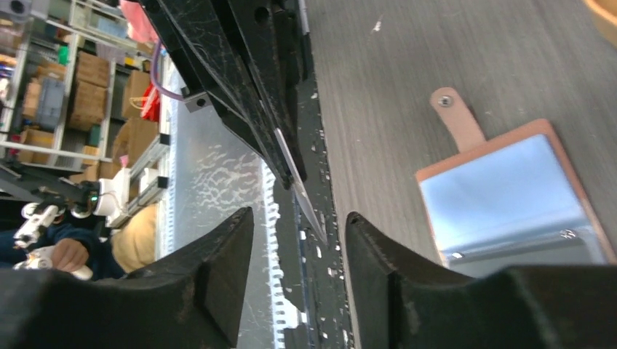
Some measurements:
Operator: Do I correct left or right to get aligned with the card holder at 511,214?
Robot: Right.
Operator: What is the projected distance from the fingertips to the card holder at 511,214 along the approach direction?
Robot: 3.8 centimeters.
